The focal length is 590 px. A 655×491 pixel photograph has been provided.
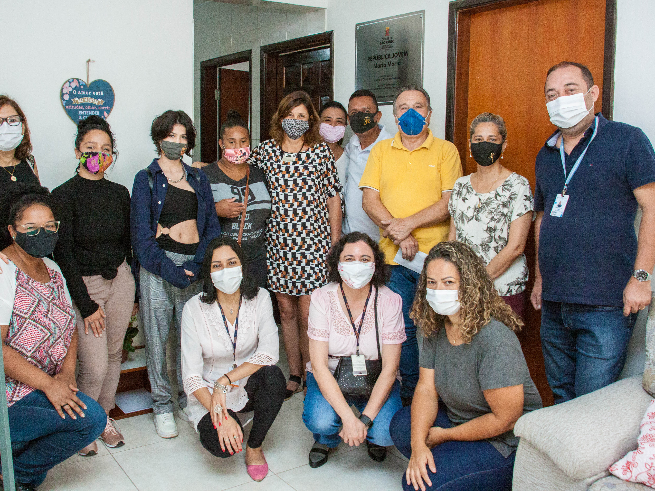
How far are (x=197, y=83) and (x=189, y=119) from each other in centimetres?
319

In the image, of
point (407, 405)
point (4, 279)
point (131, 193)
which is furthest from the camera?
point (131, 193)

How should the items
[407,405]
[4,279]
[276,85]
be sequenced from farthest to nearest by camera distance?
[276,85] > [407,405] > [4,279]

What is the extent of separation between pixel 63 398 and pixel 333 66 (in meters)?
2.81

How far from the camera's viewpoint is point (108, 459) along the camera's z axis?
2.55 meters

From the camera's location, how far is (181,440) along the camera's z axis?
276 cm

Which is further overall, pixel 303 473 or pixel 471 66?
pixel 471 66

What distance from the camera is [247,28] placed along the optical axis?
490cm

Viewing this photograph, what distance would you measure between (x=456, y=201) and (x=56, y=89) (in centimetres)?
215

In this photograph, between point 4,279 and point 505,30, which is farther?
point 505,30

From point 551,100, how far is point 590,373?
1054mm

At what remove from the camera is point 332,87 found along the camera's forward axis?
409 centimetres

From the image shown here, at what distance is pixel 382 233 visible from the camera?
2.88m

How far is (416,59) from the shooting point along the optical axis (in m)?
3.48

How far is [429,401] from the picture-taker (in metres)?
2.20

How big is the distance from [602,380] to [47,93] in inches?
116

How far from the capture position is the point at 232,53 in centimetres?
514

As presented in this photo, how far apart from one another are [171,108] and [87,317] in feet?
4.87

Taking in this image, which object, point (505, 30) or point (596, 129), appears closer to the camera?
point (596, 129)

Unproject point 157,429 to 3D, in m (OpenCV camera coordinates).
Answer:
(-0.83, 0.89, 2.82)

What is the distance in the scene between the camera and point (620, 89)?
260 cm

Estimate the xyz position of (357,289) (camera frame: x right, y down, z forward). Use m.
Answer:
(0.13, 0.19, 2.54)

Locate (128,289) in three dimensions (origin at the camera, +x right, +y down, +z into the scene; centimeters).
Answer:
(-95, 21, 277)
